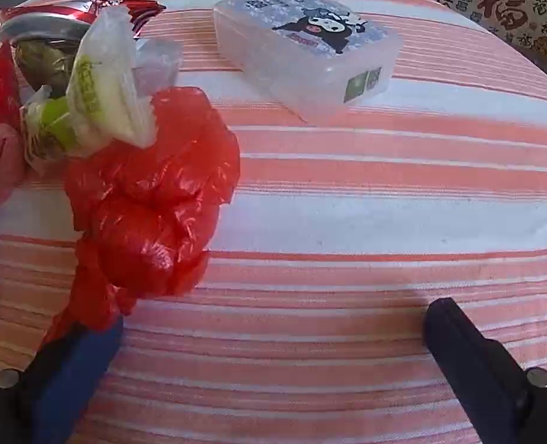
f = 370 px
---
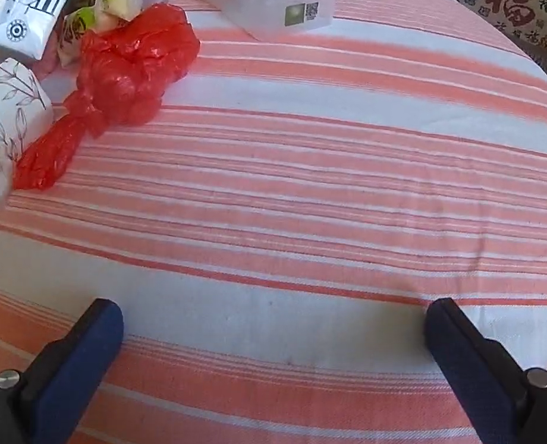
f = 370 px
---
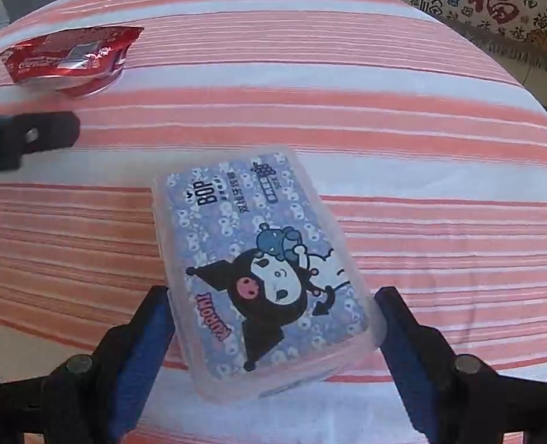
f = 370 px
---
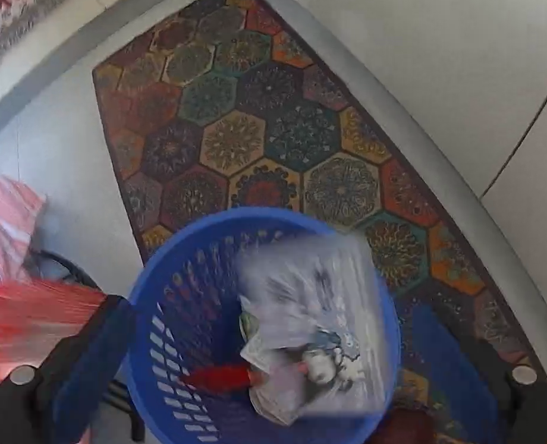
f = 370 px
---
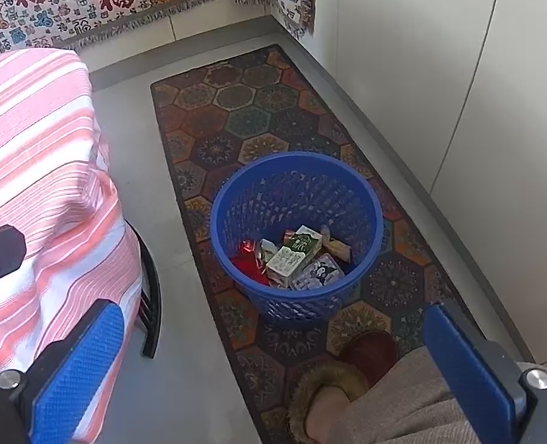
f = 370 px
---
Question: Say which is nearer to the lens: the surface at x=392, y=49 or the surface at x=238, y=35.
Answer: The surface at x=392, y=49

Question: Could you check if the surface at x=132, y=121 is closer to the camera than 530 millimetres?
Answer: Nope

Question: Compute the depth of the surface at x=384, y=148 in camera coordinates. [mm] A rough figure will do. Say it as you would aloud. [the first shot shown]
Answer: One hundred fifty-six millimetres

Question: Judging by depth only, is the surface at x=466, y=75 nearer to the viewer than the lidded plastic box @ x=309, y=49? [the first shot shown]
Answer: Nope

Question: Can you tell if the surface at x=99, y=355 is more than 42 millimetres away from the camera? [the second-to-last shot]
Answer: Yep

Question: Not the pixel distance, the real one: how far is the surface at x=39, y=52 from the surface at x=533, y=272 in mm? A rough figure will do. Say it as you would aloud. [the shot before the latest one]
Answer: One thousand one hundred thirty-nine millimetres

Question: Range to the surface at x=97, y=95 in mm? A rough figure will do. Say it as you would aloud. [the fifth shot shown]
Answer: One thousand one hundred thirty-two millimetres

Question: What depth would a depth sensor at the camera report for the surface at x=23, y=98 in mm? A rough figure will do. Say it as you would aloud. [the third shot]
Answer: Two hundred fifty millimetres

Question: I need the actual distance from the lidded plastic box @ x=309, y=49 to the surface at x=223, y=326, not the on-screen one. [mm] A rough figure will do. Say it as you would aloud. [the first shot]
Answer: One hundred sixteen millimetres

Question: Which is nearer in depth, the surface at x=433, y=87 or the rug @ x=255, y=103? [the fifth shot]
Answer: The surface at x=433, y=87

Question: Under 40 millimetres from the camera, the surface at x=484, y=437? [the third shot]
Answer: Nope

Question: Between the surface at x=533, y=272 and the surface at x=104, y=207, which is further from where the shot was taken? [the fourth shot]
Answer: The surface at x=104, y=207

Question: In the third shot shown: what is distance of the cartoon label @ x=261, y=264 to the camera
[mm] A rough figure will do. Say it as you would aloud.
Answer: One hundred twenty-one millimetres

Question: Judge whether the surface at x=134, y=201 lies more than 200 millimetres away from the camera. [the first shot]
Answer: Nope

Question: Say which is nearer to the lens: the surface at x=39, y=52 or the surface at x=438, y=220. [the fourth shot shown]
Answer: The surface at x=438, y=220

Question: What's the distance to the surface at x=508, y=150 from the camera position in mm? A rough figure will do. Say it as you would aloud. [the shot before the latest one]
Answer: Three hundred six millimetres

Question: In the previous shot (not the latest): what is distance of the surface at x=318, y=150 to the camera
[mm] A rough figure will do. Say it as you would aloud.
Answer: Five hundred ninety-one millimetres

